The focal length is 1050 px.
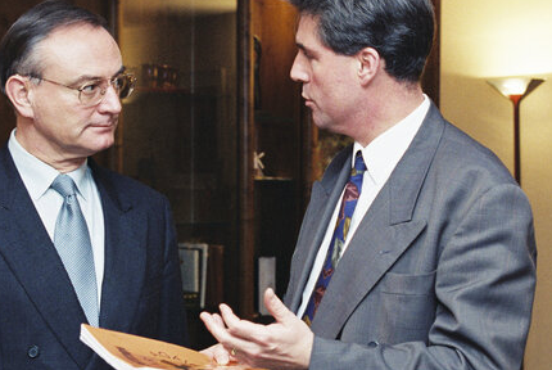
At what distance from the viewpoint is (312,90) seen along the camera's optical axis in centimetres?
194

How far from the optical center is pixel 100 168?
221cm

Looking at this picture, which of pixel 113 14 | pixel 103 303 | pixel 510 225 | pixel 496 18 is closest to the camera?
pixel 510 225

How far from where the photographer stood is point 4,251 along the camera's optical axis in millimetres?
1936

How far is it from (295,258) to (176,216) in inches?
157

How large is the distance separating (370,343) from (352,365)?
4.6 inches

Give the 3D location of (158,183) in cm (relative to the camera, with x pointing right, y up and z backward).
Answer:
(-65, 1, -586)

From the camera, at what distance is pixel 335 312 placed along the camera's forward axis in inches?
69.9

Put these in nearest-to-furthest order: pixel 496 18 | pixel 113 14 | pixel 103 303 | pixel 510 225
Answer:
pixel 510 225, pixel 103 303, pixel 113 14, pixel 496 18

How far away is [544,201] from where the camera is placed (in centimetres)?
646

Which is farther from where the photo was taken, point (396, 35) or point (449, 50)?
point (449, 50)

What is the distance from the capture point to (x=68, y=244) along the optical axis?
2.03 metres

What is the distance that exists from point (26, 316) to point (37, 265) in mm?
98

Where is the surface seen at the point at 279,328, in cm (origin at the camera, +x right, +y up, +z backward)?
(0, -22, -159)

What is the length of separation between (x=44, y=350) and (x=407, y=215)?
2.34 feet

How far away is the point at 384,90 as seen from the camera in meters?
1.88

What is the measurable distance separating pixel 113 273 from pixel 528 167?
16.0ft

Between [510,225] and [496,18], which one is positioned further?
[496,18]

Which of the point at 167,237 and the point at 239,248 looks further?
the point at 239,248

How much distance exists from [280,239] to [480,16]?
188 centimetres

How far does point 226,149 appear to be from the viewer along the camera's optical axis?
19.9 ft

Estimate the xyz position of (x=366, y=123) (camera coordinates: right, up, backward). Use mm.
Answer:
(164, 110, -1914)

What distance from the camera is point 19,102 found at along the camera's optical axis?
2053 millimetres
